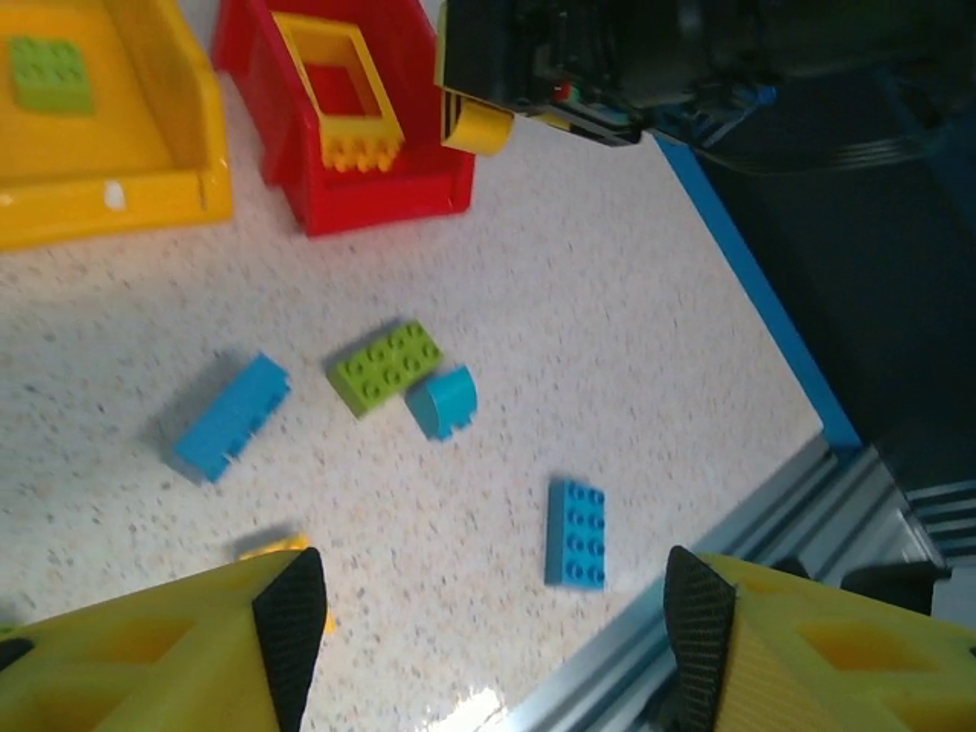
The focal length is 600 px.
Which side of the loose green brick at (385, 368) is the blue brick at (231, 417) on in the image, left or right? left
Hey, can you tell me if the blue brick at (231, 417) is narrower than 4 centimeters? Yes
